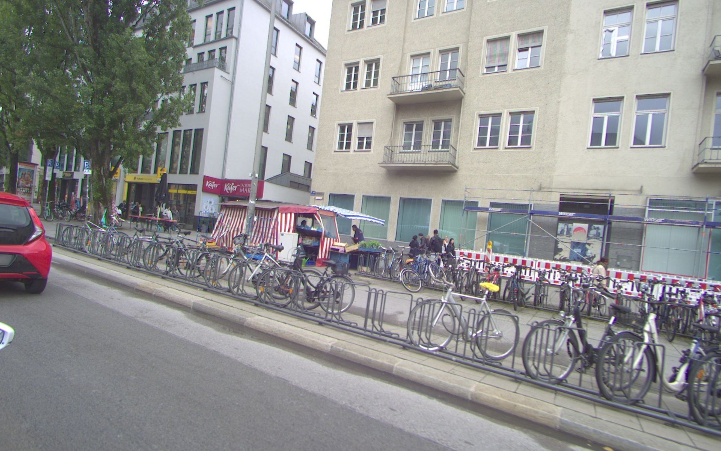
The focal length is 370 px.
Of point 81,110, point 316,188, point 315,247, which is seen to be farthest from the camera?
point 316,188

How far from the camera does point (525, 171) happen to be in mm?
18398

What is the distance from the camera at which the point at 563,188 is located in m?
17.5

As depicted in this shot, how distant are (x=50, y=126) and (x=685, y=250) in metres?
31.3

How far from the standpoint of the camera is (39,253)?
17.6ft

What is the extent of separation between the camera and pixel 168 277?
7.66m

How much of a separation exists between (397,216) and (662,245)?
1248 cm

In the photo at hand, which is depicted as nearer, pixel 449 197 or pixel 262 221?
pixel 262 221

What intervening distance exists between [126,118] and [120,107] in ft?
1.84

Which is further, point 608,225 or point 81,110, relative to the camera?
point 81,110

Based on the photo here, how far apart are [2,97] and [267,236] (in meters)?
27.6

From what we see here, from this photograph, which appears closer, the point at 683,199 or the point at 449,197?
the point at 683,199

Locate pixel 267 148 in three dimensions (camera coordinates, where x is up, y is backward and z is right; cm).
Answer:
(763, -3370, -859)

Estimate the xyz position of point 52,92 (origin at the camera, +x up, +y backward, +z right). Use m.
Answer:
(6.27, -16.87, -14.08)

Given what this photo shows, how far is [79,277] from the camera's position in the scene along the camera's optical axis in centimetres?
737

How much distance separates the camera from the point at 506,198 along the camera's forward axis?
17883 mm

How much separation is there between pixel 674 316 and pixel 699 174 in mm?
11218

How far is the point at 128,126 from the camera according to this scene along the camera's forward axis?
61.2ft

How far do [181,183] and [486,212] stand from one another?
24124 mm

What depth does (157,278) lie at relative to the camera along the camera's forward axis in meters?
7.69

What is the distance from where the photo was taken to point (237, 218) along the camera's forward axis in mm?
15376

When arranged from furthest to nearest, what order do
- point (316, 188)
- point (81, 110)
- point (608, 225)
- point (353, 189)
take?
point (316, 188), point (353, 189), point (81, 110), point (608, 225)

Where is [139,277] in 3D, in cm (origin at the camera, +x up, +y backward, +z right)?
(-83, -756, -454)
